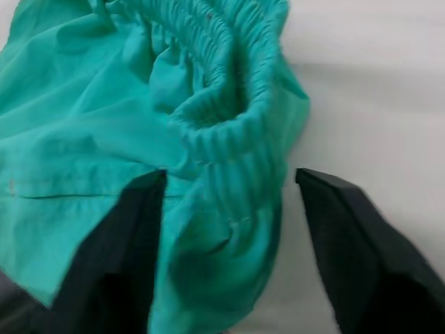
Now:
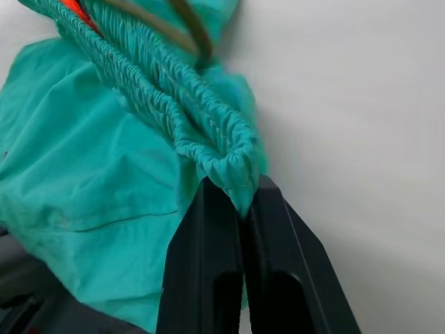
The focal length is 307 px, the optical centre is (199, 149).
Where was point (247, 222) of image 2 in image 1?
on the gripper
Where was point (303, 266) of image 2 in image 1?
on the gripper
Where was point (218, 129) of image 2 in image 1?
moved
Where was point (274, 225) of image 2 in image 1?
on the gripper
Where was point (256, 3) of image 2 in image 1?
out of view
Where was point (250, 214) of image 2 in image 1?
on the gripper
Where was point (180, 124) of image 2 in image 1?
moved
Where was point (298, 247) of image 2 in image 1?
on the gripper
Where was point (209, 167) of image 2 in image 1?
moved
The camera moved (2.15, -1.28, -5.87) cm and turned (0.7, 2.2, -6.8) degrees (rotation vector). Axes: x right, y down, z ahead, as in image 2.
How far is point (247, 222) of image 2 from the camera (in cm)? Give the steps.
Match in image 1: it moves with the camera, so can't triangulate
Depth by eye ~ 6.9 cm
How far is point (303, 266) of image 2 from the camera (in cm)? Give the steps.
Match in image 1: it moves with the camera, so can't triangulate
Depth by eye ~ 6.1 cm
